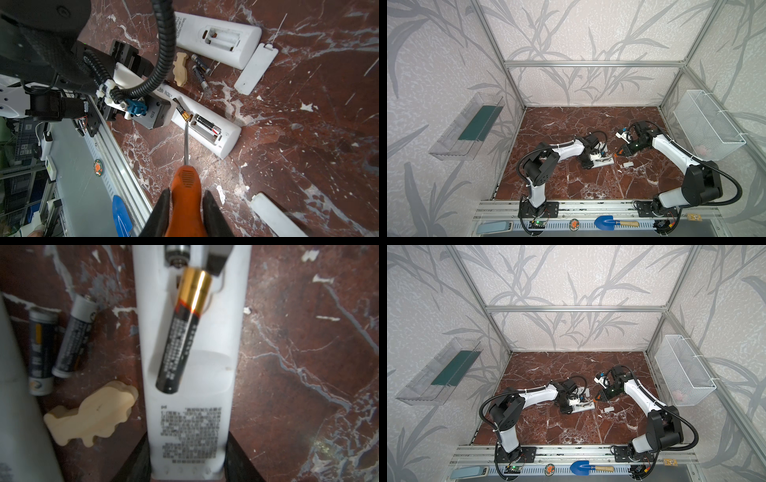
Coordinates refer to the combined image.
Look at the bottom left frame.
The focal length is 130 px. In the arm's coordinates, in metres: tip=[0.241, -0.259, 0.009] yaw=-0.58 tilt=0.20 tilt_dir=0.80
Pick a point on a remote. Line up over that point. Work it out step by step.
Remote: pixel (190, 419)
Spot straight below the gripper: (187, 439)
Error right in the image ~ 0.001 m
Error up in the image ~ 0.028 m
Image right, in the arm's axes = (cos(yaw), sin(yaw)) = (cos(-0.58), sin(-0.58)) = (0.836, -0.548)
Image up, in the arm's axes = (-sin(yaw), cos(yaw)) = (0.548, 0.836)
Move = error right * image right + error up * image up = 0.001 * (0.836, -0.548) + 0.028 * (0.548, 0.836) = (0.016, 0.023) m
New position = tip + move = (0.241, -0.259) + (0.016, 0.023) = (0.257, -0.236) m
Length of the move = sqrt(0.016**2 + 0.023**2) = 0.028 m
Lined up already (within 0.02 m)? 0.028 >= 0.02, so no
